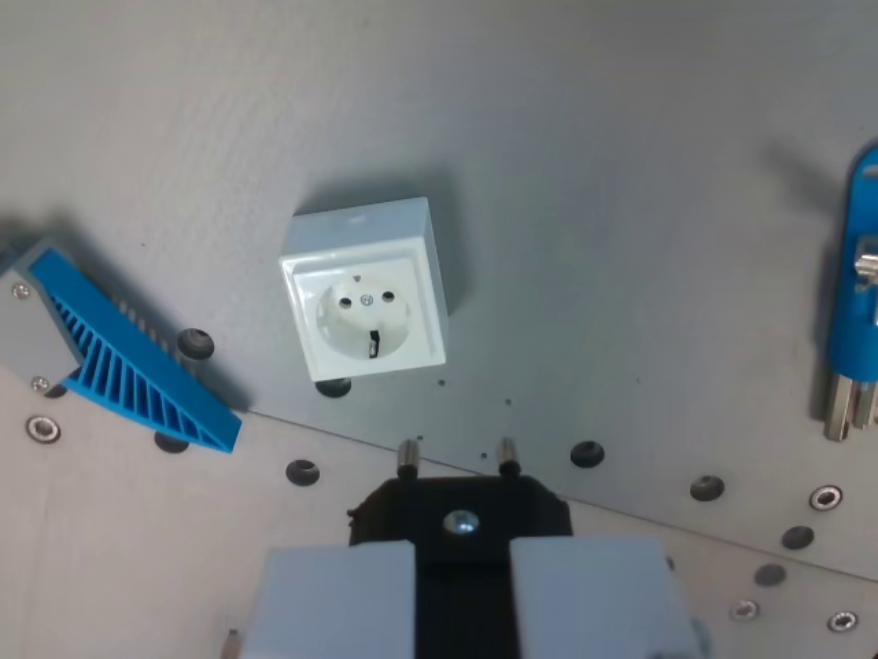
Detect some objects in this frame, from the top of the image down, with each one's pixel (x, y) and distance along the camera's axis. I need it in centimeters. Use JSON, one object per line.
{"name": "white power socket", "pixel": [365, 287], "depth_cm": 35.7}
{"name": "blue plastic bracket", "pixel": [122, 370], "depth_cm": 38.5}

